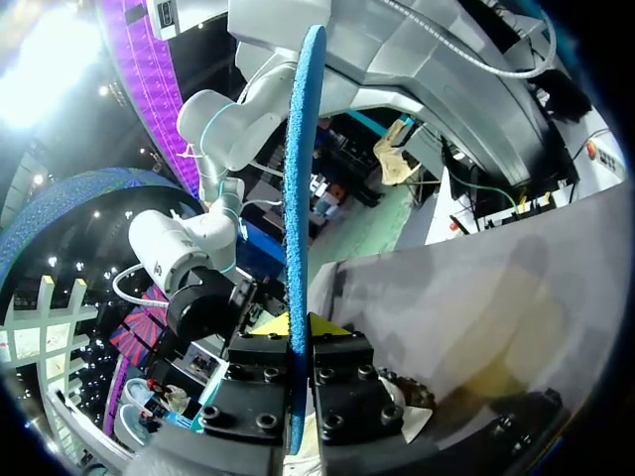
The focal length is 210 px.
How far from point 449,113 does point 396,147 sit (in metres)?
0.736

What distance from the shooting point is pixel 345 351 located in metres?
0.071

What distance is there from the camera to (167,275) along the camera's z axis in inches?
9.26

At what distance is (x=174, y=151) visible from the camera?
4375 mm

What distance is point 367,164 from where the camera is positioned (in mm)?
4635

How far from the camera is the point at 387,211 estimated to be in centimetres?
271.7

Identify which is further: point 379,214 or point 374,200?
point 374,200

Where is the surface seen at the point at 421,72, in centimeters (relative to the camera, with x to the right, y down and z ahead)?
(23.6, -34.9, 29.5)

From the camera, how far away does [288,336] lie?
0.276ft

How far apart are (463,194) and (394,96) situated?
0.432 metres

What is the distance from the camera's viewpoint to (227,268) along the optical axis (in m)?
0.415

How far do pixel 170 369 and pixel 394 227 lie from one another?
7.624 meters

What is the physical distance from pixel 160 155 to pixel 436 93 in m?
5.896

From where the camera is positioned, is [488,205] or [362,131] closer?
[488,205]

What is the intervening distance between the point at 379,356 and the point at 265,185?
257.06 inches

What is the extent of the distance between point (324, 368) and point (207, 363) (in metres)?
7.783

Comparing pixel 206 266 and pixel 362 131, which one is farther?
pixel 362 131

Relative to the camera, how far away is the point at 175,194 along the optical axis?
16.131 feet

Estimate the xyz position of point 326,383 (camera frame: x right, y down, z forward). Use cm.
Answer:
(0.6, 5.3, 6.3)

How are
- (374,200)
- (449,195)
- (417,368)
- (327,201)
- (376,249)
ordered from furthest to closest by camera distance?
(327,201)
(374,200)
(376,249)
(449,195)
(417,368)

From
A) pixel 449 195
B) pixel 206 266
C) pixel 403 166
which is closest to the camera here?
pixel 206 266

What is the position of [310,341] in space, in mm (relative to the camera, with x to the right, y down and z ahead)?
(0, 45, 83)

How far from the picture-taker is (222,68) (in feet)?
12.399
